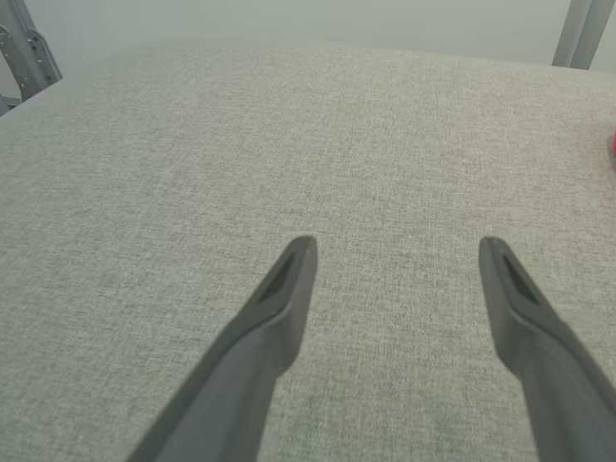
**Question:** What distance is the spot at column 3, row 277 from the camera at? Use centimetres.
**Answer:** 20.7 cm

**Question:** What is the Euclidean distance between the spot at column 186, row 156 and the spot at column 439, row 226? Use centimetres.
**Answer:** 15.5 cm

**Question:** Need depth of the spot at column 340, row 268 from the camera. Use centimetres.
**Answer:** 18.7 cm

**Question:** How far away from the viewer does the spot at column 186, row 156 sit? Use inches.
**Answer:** 10.2 in

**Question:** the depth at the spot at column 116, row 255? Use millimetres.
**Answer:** 207 mm

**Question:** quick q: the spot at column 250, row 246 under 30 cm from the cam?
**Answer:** Yes

